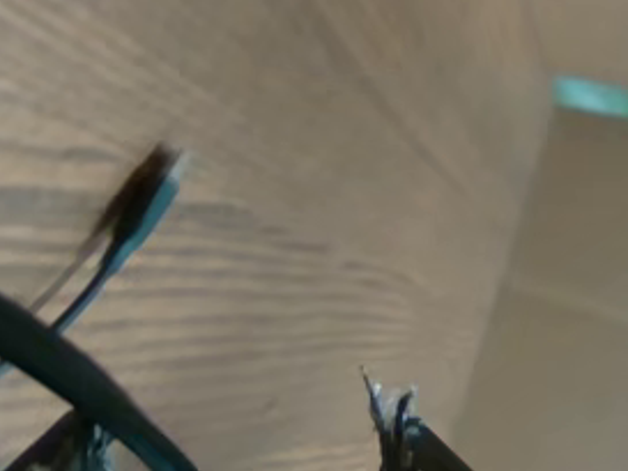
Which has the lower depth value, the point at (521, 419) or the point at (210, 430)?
the point at (210, 430)
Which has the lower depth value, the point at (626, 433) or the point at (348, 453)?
the point at (348, 453)
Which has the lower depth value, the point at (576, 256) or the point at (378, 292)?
the point at (378, 292)
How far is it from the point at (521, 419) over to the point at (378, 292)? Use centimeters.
about 41.0 cm
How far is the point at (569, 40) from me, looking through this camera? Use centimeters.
about 69.8 cm
